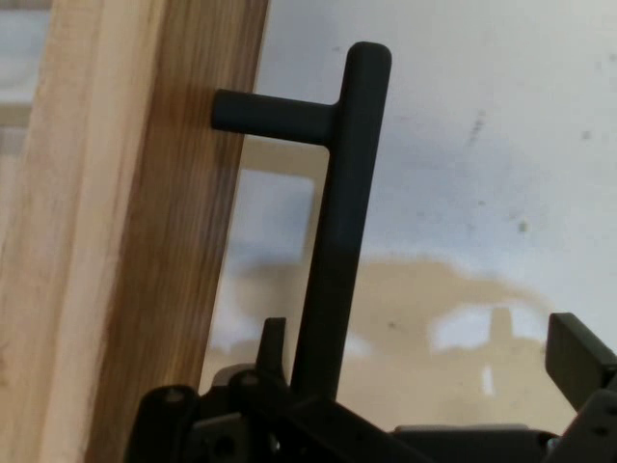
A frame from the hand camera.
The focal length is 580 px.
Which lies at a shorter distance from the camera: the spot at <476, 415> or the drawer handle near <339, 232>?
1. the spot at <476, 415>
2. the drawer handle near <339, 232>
2
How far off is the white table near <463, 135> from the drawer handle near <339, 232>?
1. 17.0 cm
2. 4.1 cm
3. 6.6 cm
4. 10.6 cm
4
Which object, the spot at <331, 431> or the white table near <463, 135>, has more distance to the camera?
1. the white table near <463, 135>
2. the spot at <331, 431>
1
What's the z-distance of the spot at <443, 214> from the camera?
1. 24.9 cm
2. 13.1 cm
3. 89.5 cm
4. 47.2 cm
1
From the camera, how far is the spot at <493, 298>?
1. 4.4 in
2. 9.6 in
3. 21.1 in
2
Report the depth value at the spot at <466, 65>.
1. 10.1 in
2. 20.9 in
1
